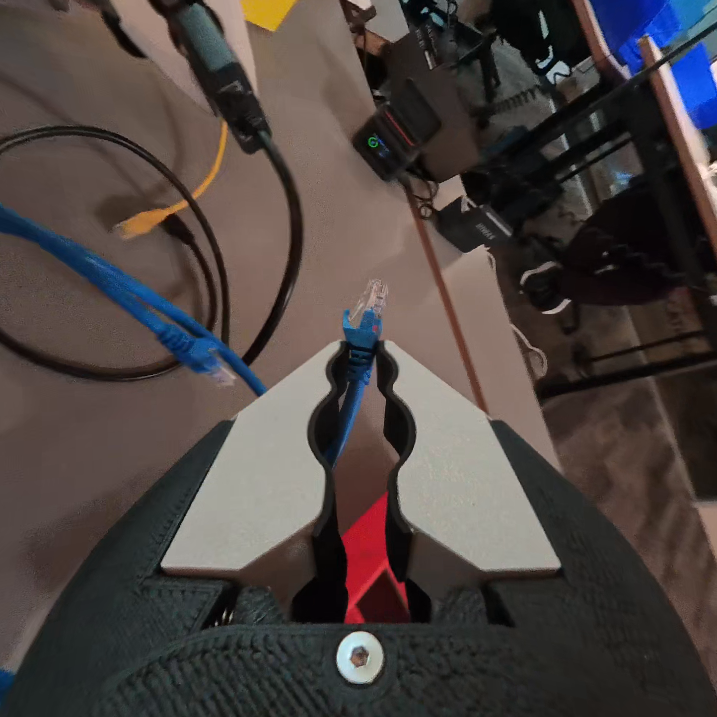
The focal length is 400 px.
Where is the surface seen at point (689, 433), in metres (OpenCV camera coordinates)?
(2.783, 0.638, 3.284)

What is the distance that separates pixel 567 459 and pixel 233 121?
2297 mm

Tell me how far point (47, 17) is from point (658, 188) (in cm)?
169.8

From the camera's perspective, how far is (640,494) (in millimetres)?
2586

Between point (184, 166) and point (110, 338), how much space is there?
186 millimetres

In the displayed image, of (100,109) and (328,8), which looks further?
(328,8)

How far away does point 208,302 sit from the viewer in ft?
1.191

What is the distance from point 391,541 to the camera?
0.076m

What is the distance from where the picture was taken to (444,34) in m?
2.431

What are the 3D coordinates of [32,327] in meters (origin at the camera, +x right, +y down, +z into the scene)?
(-0.222, -0.020, 0.278)

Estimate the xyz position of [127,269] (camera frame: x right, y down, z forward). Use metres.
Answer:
(-0.185, -0.070, 0.328)

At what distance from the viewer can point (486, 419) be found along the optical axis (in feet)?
0.311

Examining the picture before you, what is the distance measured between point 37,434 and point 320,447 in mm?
259

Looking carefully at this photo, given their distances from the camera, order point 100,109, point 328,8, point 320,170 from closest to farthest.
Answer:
point 100,109
point 320,170
point 328,8

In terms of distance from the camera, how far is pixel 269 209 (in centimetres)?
43.8

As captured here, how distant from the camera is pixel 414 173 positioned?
0.642m

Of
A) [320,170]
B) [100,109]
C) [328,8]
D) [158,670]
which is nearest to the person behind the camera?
[158,670]

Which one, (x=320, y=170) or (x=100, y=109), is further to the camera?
(x=320, y=170)

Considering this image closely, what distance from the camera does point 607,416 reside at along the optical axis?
8.497 feet

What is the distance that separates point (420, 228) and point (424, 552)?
596mm

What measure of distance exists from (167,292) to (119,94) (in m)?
0.185

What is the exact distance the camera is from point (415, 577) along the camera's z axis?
0.233 ft
